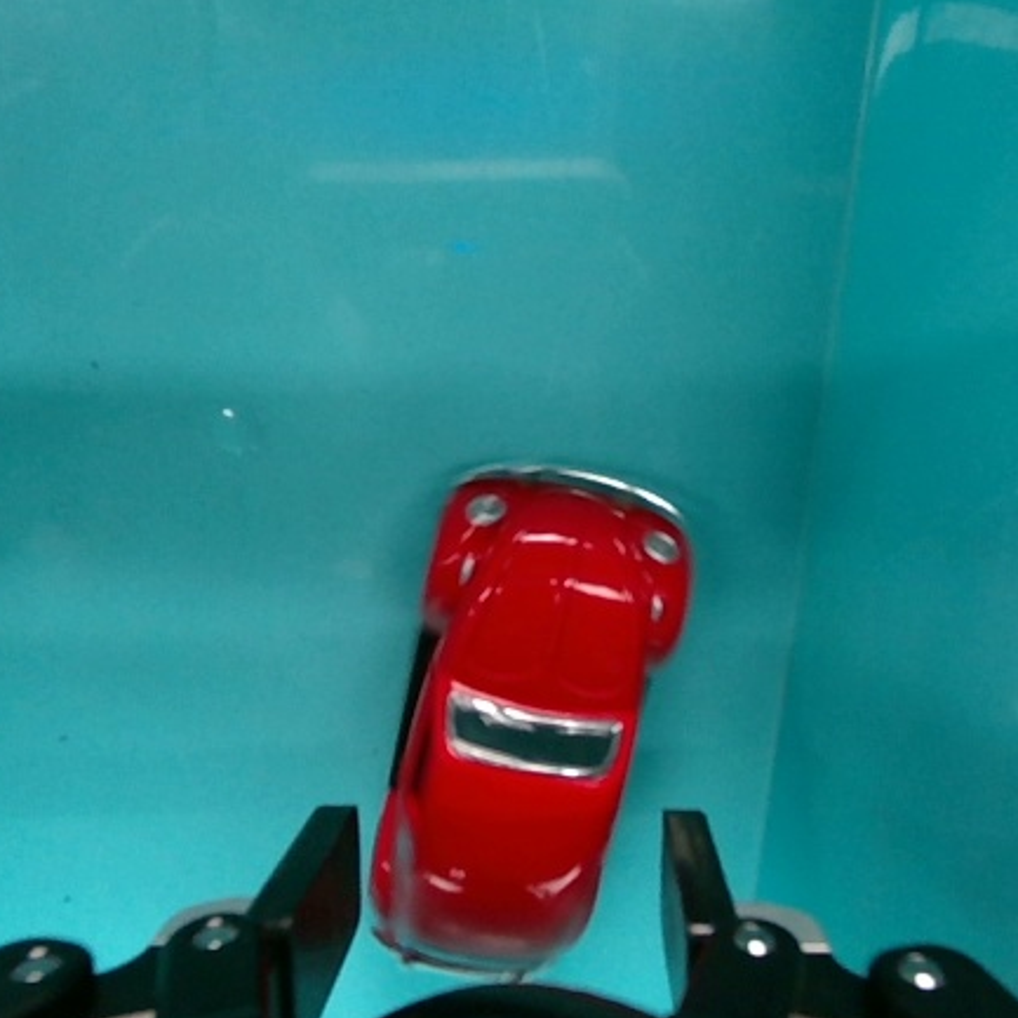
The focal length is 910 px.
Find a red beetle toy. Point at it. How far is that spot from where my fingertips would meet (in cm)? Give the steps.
Where the fingertips would meet: pixel (515, 856), depth ≈ 16.4 cm
Red beetle toy: pixel (556, 593), depth ≈ 15.5 cm
Ahead = object depth − fingertip depth = 15.5 − 16.4 = -0.9 cm
Right of the fingertips ≈ 0.8 cm
Down from the fingertips ≈ -4.8 cm
Straight-line distance = √(ahead² + right² + down²) = √((-0.9)² + 0.8² + (-4.8)²) = 4.9 cm
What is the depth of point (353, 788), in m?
0.202
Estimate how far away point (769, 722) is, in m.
0.210
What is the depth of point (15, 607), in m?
0.180
